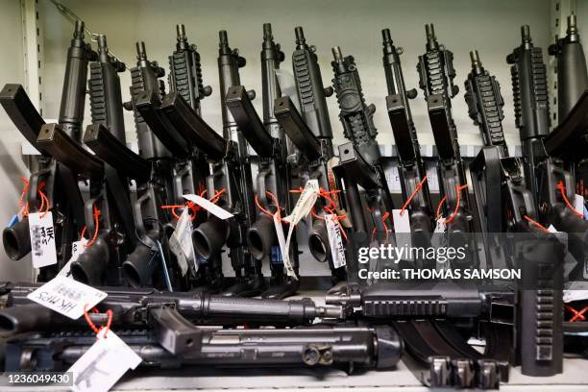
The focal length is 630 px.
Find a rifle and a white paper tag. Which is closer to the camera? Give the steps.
Rifle: at (227, 354), depth ≈ 78.4 cm
White paper tag: at (299, 215), depth ≈ 102.5 cm
Compare the depths: 78.4 < 102.5
Closer to the camera: rifle
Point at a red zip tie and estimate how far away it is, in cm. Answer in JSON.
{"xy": [95, 228], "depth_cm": 106.1}
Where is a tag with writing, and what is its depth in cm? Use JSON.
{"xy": [67, 296], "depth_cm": 83.6}
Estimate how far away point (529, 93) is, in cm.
121.8
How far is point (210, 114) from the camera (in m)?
1.378
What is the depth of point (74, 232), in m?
1.114
